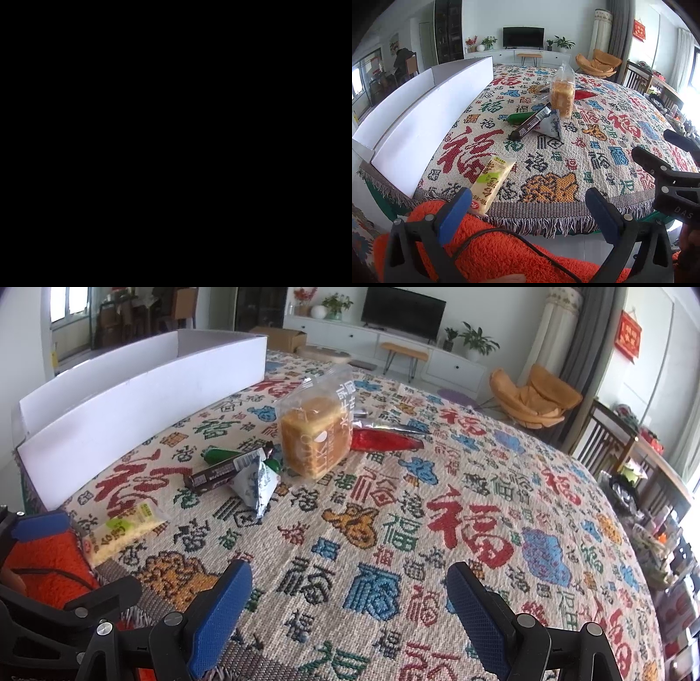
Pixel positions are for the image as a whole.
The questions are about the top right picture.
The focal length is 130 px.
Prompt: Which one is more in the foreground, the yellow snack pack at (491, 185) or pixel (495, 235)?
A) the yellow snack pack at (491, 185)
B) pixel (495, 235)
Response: B

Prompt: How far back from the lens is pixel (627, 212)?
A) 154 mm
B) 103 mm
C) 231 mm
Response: A

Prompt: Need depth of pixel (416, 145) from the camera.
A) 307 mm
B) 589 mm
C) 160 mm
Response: C

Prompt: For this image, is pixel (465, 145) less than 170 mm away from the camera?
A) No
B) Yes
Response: A

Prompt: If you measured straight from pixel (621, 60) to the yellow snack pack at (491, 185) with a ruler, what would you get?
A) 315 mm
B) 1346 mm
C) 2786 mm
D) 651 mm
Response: C

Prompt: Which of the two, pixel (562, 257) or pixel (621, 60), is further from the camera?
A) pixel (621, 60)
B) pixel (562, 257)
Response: A

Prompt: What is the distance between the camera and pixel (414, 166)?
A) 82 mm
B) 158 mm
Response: B

